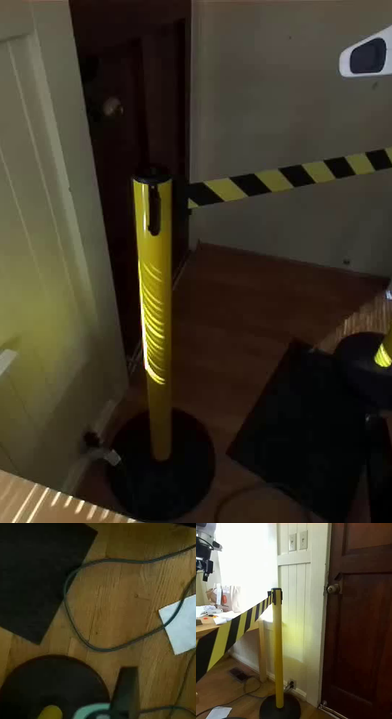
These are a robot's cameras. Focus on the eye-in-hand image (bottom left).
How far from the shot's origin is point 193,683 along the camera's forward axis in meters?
1.168

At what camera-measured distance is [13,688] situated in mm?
1202

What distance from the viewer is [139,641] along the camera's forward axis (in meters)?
1.161

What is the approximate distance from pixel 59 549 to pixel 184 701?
59.7cm

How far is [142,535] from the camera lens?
113.7 cm

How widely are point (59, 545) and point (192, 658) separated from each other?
1.711ft

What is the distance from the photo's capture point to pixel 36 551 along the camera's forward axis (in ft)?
3.767

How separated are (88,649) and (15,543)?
365 millimetres

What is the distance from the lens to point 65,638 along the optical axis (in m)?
1.176

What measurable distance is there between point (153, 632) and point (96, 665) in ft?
0.645

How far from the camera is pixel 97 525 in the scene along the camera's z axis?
1141 mm

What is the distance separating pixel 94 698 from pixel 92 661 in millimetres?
115

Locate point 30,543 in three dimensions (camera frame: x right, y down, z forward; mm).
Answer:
(-185, -219, 1148)

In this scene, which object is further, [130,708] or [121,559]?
[121,559]

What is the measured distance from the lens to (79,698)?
118.3 cm

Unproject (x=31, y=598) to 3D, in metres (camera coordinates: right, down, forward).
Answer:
(-0.188, -0.065, 1.164)

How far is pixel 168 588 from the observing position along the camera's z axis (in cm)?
114.0

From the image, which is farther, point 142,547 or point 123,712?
point 142,547

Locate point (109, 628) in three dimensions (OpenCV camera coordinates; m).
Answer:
(0.035, 0.022, 1.161)

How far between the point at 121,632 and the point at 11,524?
436mm
